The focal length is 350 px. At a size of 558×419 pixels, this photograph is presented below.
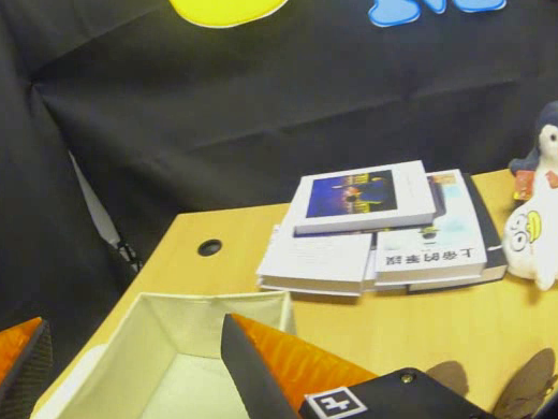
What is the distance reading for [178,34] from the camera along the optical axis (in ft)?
2.157

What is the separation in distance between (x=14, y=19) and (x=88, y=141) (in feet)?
1.488

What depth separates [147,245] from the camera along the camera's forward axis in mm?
1047

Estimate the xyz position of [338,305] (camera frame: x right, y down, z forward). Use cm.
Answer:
(10.0, 16.2, 51.8)

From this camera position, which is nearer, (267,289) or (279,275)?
(279,275)

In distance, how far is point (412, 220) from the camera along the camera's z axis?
1.714ft

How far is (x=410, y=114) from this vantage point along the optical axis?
721 mm

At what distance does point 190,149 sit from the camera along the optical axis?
32.68 inches

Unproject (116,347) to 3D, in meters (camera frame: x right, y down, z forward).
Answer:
(-0.165, 0.182, 0.336)

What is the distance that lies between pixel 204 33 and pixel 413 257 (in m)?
0.625

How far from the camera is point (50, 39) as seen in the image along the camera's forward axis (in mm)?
642

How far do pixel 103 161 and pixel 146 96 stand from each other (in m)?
0.265

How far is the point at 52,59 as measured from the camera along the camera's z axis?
2.223 ft

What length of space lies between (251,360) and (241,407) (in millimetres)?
353

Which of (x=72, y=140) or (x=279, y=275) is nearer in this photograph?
(x=279, y=275)

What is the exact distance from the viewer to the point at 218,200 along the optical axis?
894mm

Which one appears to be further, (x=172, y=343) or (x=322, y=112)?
(x=322, y=112)

